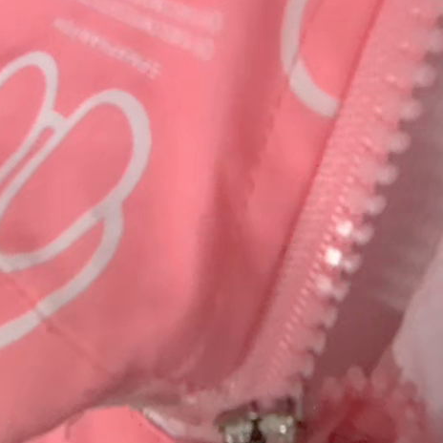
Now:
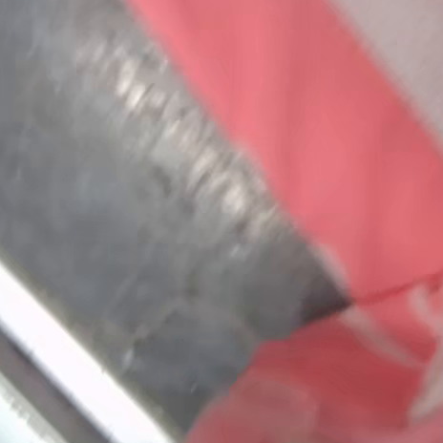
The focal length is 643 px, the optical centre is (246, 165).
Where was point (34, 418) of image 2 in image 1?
out of view
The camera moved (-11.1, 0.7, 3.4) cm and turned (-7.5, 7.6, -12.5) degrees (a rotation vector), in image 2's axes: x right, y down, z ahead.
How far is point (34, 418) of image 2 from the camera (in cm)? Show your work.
In image 1: out of view, so can't triangulate
Depth by eye ≈ 11.7 cm
